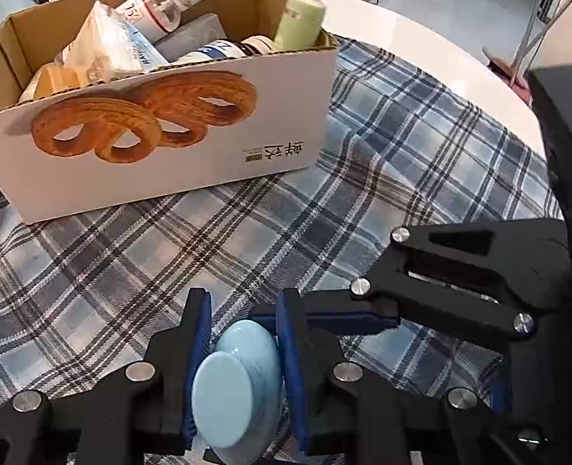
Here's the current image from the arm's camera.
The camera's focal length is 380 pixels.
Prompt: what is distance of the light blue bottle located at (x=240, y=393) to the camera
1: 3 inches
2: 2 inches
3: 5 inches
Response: 1: 3 inches

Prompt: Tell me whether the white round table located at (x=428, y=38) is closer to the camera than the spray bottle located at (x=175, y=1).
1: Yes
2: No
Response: 2: No

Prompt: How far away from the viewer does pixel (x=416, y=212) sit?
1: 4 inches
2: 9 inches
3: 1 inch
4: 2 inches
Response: 2: 9 inches

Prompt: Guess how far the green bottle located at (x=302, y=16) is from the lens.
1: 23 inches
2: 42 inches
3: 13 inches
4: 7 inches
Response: 4: 7 inches

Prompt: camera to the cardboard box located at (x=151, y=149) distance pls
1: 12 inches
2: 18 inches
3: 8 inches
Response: 3: 8 inches

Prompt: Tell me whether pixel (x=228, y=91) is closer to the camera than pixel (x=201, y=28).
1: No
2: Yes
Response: 2: Yes

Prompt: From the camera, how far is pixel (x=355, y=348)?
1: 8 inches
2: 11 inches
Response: 1: 8 inches

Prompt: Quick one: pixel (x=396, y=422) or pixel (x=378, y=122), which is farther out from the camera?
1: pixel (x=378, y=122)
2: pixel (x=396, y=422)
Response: 1: pixel (x=378, y=122)

